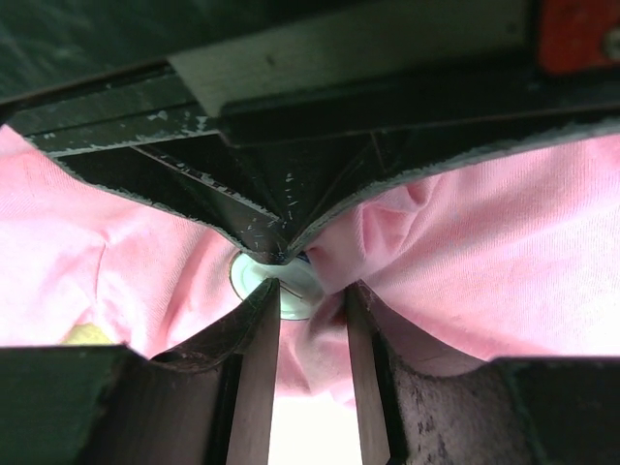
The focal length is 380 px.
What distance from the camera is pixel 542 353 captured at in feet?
0.52

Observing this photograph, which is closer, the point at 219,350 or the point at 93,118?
the point at 93,118

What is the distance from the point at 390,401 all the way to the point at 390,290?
3.33 inches

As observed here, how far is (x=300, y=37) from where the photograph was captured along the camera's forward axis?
3.2 cm

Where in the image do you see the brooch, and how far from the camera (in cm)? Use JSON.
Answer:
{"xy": [296, 289], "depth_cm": 15.2}

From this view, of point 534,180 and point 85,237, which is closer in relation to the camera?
point 534,180

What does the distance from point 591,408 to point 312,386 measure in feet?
0.54

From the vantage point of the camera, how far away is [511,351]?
15.9cm

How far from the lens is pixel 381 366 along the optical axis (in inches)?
2.80

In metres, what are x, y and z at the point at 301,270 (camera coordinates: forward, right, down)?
(0.144, -0.006, 0.012)

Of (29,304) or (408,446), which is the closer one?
(408,446)

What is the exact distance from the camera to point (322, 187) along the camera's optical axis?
0.09m

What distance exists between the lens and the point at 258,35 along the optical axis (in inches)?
1.28

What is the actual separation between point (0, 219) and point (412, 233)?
0.502 feet

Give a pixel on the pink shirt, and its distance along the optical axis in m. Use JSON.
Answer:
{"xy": [504, 252], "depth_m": 0.130}

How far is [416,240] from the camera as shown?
12.9cm

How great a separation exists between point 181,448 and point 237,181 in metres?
0.05

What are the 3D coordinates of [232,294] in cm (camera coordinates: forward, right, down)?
(15.7, -3.5, 2.3)

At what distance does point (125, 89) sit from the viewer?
49 mm
